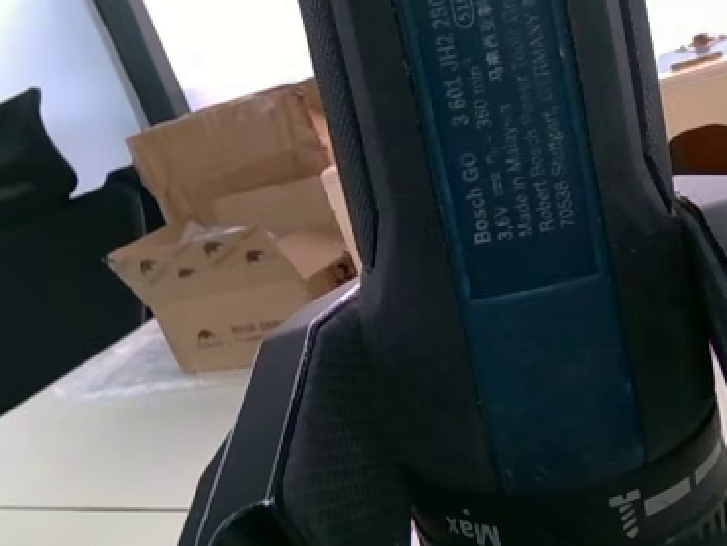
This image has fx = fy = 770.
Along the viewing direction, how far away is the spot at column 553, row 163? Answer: Roughly 68 millimeters.
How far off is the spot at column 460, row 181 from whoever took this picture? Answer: The camera is 69 millimeters from the spot at column 460, row 181.
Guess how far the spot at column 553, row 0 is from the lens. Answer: 64 millimeters.
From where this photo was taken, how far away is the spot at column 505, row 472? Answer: Depth: 77 millimeters.
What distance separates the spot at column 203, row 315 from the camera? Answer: 564 millimeters.
